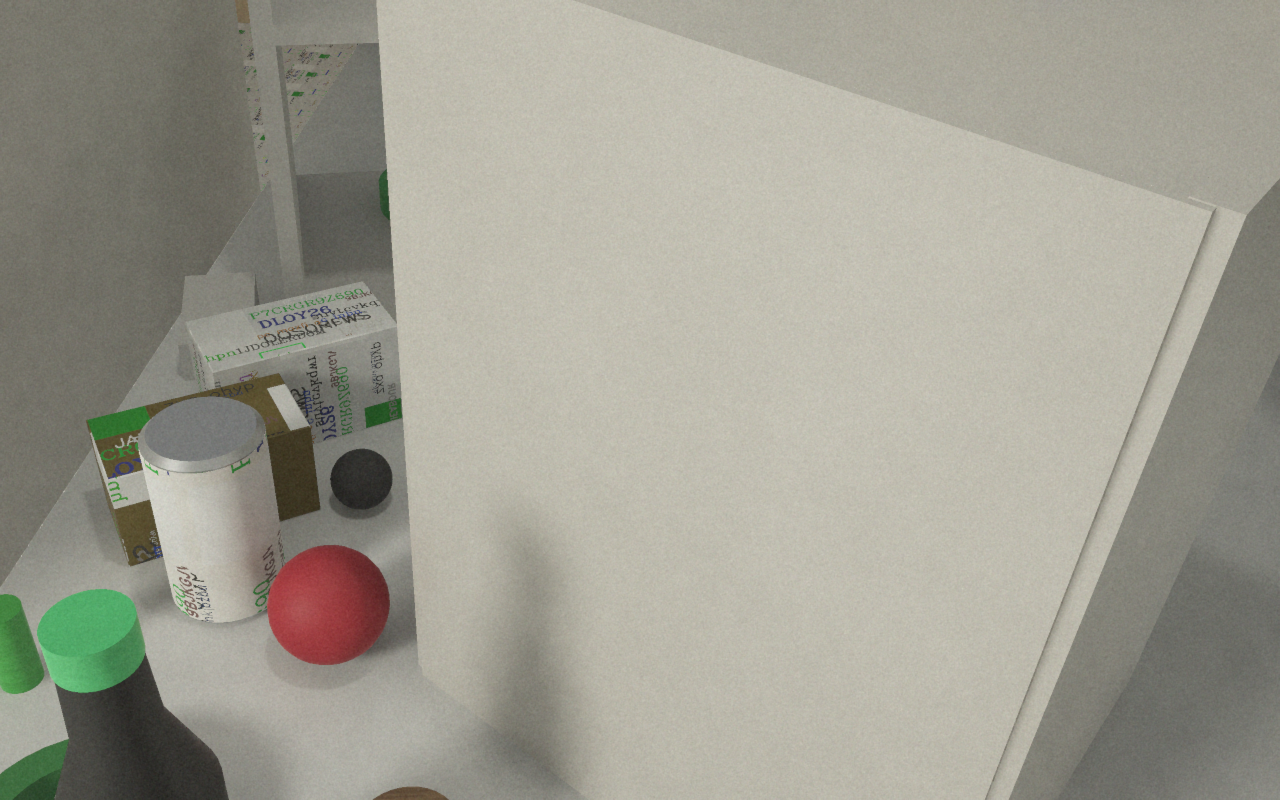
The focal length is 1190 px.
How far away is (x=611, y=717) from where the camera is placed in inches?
22.26

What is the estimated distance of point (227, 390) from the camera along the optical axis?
76.2 cm

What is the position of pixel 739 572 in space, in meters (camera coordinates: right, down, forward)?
(0.039, 0.067, 0.461)

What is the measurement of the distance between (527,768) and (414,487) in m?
0.16

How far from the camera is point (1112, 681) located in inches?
23.45

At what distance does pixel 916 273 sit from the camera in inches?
13.86

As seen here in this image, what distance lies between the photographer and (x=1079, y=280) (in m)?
0.32

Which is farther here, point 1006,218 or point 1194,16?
point 1194,16

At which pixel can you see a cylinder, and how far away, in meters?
(17, 649), 0.628 meters

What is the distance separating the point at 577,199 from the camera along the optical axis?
1.408ft

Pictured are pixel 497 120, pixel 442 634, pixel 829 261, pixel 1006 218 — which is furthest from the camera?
pixel 442 634

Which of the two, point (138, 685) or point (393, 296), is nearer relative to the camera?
point (138, 685)

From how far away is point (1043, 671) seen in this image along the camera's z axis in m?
0.39

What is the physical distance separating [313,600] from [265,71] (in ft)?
1.18

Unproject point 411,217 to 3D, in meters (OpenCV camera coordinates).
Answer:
(-0.096, -0.076, 0.496)

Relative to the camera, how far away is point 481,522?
22.21 inches

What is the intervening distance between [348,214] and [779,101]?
79.2 centimetres

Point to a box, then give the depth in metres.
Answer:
[310,355], 0.792 metres

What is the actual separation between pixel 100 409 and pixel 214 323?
1.572 feet
